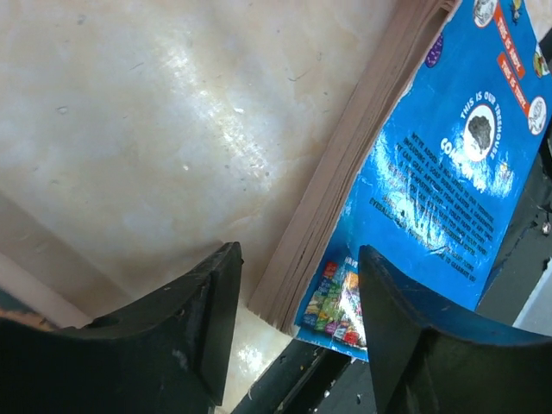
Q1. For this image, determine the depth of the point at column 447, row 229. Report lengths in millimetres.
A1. Maybe 182 millimetres.

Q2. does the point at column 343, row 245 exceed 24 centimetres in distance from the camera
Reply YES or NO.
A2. NO

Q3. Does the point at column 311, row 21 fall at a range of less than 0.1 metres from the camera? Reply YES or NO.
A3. NO

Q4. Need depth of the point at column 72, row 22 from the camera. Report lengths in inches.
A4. Around 4.6 inches.

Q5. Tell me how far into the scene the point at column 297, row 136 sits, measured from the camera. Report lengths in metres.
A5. Close to 0.162 metres.

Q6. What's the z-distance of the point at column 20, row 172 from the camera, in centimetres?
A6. It's roughly 11.6 centimetres from the lens.

